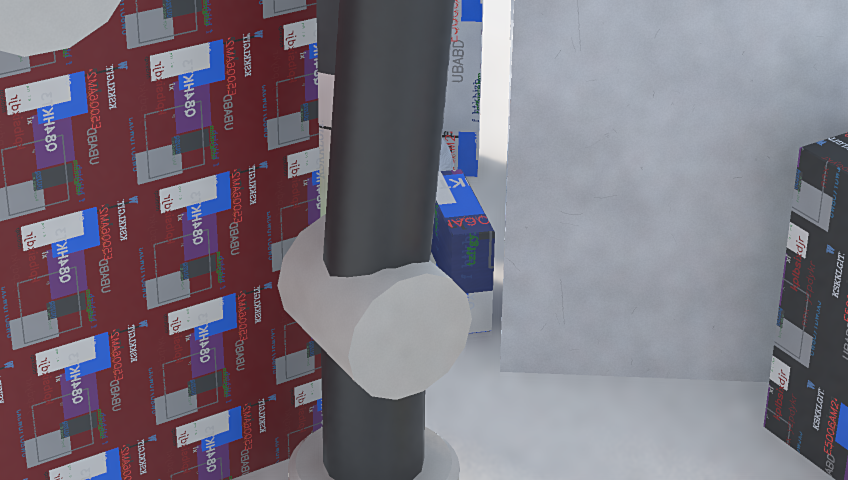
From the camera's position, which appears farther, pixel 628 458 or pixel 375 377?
pixel 628 458

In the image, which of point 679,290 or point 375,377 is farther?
point 679,290

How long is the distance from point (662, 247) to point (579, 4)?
0.504 feet

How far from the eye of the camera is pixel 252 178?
0.871 m

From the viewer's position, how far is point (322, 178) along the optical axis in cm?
107.8

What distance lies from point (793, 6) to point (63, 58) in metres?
0.377

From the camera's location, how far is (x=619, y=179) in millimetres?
975

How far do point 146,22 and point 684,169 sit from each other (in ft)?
1.054

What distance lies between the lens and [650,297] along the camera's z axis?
1011mm

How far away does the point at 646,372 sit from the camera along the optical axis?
40.80 inches

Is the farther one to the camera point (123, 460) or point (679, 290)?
point (679, 290)

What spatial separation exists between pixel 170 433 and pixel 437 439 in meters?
0.137

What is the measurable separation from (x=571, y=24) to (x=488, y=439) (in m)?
0.233

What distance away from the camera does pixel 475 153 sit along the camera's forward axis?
1.242m

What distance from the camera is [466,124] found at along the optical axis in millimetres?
1231

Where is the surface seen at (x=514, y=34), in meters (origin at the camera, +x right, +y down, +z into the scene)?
(0.048, -0.108, 0.936)

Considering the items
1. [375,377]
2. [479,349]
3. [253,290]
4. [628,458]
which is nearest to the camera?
[375,377]

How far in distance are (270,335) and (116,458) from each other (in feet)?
0.327

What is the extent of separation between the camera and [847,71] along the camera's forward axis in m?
0.936

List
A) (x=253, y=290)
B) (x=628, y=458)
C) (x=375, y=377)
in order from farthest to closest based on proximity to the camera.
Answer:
1. (x=628, y=458)
2. (x=253, y=290)
3. (x=375, y=377)

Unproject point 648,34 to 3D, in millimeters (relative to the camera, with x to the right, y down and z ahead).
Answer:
(118, -108, 932)

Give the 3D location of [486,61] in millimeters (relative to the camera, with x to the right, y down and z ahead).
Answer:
(50, -143, 1427)

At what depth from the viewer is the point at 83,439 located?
883 millimetres
